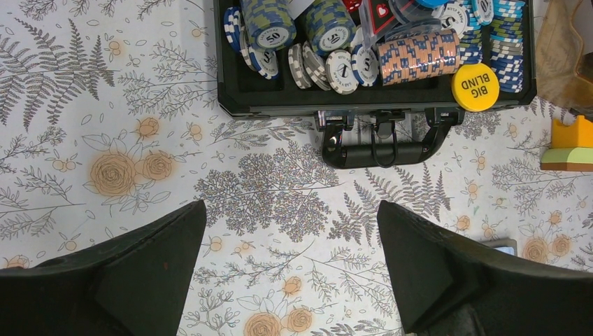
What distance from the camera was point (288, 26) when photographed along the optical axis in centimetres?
23.7

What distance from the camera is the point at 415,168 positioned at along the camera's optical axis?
0.350 m

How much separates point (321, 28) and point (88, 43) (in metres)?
0.222

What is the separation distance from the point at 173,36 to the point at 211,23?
0.040 m

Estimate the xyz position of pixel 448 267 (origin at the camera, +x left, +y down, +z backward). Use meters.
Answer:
(-0.041, 0.026, -0.082)

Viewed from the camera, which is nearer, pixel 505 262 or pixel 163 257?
pixel 505 262

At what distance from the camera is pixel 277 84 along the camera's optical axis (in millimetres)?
274

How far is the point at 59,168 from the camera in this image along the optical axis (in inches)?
11.01

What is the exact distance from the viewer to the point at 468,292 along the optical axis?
0.238 feet

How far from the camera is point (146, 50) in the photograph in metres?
0.293

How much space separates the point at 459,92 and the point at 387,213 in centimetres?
22.1

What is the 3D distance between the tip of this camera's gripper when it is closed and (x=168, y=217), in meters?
0.058

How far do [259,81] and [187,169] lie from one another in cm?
11.4

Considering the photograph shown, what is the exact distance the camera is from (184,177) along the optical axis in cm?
30.1

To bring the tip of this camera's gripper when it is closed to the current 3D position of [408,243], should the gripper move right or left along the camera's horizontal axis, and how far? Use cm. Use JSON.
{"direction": "right", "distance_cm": 4.3}

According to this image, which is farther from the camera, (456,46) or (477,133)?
(477,133)

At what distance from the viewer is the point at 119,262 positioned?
7.6 centimetres

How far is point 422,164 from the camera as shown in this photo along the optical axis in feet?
1.155

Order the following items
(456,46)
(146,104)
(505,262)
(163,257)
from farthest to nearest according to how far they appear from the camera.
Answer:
(146,104) → (456,46) → (163,257) → (505,262)

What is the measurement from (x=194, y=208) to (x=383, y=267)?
272 mm

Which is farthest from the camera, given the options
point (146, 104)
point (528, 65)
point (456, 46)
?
point (528, 65)

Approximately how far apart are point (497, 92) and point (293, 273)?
0.281 meters

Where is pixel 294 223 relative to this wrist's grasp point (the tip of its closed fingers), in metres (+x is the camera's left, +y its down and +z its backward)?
(0.002, 0.037, -0.174)

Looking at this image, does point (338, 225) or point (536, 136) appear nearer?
point (338, 225)

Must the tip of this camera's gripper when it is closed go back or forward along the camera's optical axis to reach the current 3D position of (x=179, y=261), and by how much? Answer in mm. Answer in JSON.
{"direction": "back", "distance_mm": 34}

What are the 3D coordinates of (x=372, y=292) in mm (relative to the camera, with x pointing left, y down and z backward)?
(-85, 139, -342)

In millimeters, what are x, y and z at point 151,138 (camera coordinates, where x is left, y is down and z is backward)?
(144, -33, -295)
